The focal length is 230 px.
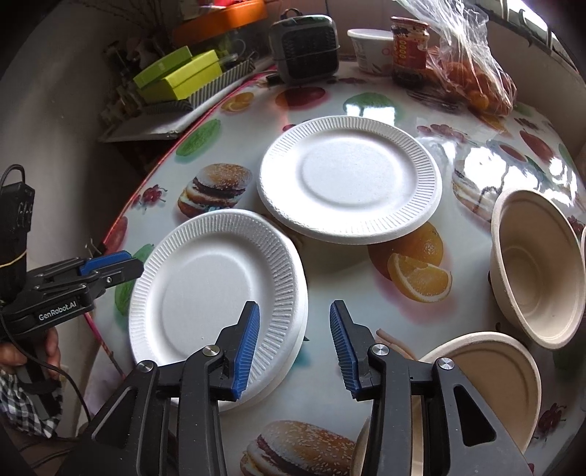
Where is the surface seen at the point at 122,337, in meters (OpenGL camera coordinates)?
(-0.190, -0.099, -0.185)

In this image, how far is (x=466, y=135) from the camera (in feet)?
0.675

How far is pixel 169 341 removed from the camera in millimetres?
170

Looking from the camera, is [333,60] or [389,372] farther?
[333,60]

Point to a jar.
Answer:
[410, 48]

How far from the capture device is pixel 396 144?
20.6 centimetres

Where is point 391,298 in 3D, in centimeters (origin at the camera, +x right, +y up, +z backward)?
(7.2, -3.6, -15.0)

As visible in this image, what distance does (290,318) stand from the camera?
0.147 meters

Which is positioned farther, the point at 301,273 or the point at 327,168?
the point at 327,168

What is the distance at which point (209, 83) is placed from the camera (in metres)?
0.388

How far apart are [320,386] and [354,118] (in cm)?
27.1

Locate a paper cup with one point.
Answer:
(373, 48)

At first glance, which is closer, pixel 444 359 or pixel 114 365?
pixel 444 359

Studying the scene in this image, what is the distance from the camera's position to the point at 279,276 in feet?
0.540

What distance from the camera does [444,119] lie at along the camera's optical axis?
0.741ft

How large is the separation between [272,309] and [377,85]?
1.256 feet

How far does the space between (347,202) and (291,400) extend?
162 mm

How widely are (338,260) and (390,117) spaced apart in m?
0.216

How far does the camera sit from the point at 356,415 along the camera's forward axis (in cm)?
11.7
